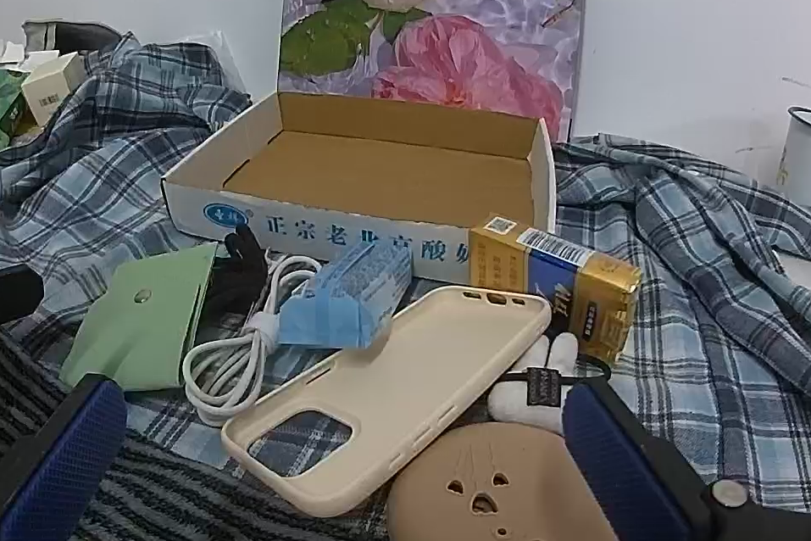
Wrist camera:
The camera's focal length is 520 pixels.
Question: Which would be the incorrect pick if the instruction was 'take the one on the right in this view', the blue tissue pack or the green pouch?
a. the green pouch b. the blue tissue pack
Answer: a. the green pouch

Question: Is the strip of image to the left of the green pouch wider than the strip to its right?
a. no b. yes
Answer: a. no

